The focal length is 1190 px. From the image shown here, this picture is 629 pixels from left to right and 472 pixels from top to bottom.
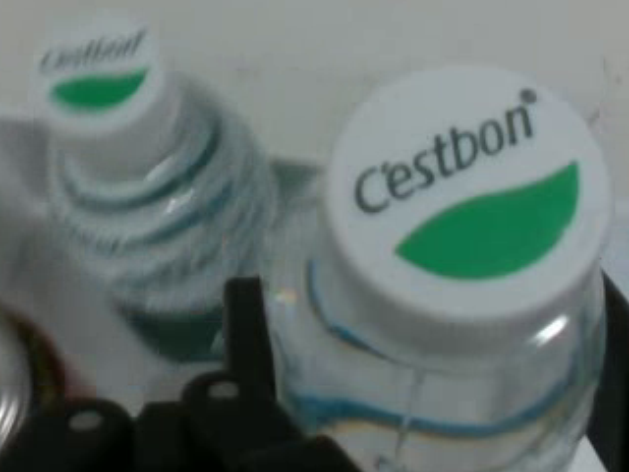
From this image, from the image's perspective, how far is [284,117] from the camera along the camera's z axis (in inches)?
18.52

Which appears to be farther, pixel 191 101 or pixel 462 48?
pixel 462 48

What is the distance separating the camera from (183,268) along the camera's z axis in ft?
0.99

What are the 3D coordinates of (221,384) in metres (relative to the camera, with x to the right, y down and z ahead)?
(-0.012, 0.018, 0.147)

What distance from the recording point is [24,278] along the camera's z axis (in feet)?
1.45

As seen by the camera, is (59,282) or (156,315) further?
(59,282)

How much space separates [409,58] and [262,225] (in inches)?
7.31

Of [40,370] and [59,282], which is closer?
[40,370]

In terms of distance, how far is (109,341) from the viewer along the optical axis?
1.422 feet

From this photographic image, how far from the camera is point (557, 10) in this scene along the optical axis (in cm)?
48.2

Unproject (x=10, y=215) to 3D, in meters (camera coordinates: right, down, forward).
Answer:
(-0.113, -0.008, 0.435)

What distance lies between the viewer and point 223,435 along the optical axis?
134 mm

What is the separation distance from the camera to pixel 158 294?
1.013 ft

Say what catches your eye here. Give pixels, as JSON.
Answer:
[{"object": "held bottle", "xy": [468, 217]}]

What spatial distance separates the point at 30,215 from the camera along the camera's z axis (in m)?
0.45

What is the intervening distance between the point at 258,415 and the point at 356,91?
0.34 meters

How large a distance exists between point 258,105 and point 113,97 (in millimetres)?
217

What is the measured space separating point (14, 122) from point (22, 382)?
114 mm
